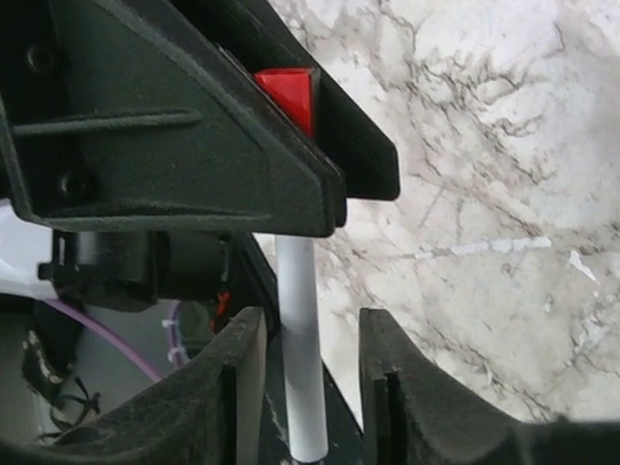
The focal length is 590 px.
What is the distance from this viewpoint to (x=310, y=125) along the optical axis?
0.397ft

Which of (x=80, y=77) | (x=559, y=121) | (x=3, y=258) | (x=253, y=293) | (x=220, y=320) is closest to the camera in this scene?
(x=80, y=77)

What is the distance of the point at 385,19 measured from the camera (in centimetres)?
40.4

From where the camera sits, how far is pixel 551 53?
29.9 centimetres

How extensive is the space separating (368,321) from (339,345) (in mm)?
276

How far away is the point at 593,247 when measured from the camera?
26.9 centimetres

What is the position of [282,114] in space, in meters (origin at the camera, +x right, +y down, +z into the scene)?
(-0.005, -0.024, 0.119)

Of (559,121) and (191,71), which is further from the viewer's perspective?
(559,121)

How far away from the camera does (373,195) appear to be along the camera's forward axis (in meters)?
0.130

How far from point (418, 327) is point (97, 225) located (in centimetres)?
24.5

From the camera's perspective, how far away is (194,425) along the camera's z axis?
0.272 feet

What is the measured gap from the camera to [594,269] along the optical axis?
0.267 metres

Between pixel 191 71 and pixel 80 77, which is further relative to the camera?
pixel 80 77

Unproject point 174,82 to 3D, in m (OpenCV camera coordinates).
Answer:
(-0.028, -0.031, 0.125)

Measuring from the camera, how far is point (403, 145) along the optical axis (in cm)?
37.5

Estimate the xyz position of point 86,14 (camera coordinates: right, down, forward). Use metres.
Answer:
(-0.050, -0.048, 0.134)

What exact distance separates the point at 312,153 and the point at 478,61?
255 millimetres

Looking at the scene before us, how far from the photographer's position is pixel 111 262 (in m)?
0.426

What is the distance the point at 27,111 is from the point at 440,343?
0.257 meters

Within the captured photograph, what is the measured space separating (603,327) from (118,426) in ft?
0.799

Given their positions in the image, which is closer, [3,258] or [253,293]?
[3,258]

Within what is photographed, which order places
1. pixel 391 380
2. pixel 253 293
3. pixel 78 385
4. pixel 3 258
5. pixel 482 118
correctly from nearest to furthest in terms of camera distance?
1. pixel 391 380
2. pixel 482 118
3. pixel 3 258
4. pixel 253 293
5. pixel 78 385

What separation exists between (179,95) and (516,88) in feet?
0.784
